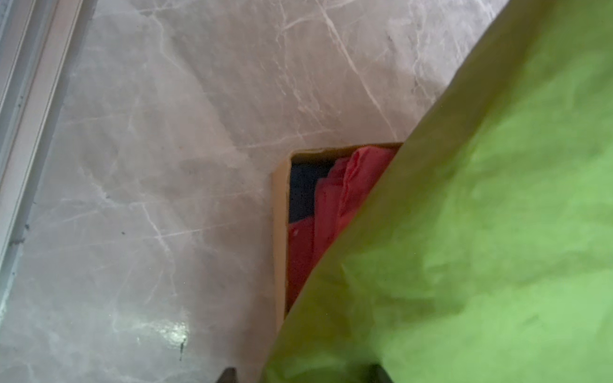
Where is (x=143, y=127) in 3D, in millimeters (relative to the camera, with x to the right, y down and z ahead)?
(-78, -28, 151)

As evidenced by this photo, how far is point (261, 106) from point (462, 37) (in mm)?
124

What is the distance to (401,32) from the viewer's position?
0.180 m

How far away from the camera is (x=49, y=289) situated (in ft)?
0.461

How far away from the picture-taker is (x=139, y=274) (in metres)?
0.148

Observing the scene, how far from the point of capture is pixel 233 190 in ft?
0.517

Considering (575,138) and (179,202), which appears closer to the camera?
(575,138)

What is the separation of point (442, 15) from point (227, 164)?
146 millimetres

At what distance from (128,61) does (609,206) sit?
7.23 inches

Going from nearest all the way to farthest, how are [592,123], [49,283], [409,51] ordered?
[592,123], [49,283], [409,51]

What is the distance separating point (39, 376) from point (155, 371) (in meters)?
0.049

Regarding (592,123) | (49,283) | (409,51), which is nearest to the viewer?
(592,123)

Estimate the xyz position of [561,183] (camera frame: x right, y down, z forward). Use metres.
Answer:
(0.056, -0.002, 0.070)

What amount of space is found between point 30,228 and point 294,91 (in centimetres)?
13.6

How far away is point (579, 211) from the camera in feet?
0.245

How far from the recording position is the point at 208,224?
0.155 metres

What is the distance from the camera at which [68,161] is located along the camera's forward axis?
0.144m

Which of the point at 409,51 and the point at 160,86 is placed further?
the point at 409,51

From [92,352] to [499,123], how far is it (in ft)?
0.586

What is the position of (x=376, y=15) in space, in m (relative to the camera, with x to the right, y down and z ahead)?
(0.038, -0.090, 0.177)

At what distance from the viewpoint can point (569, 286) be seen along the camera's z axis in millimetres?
83

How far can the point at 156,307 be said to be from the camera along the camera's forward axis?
149mm

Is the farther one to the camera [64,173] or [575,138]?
[64,173]
